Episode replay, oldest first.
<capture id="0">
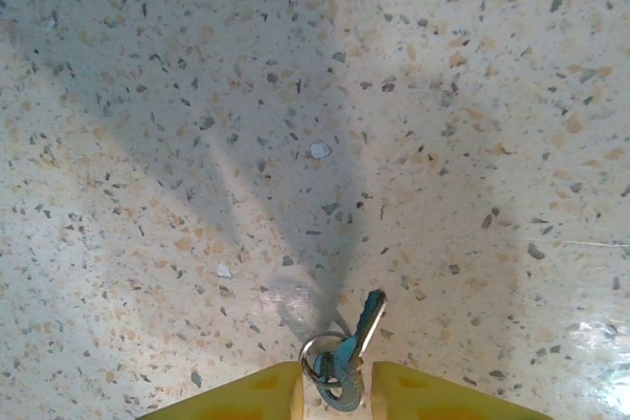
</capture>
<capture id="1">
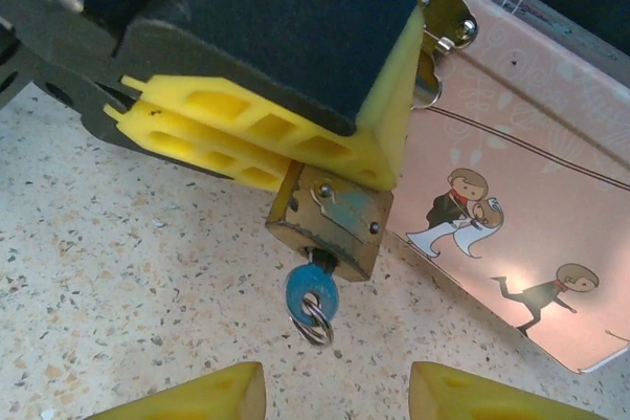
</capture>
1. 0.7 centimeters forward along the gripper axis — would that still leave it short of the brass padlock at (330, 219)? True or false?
true
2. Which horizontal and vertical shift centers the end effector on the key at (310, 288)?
left: 0.6 centimeters; up: 1.9 centimeters
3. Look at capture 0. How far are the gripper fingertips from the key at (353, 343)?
~1.1 centimeters
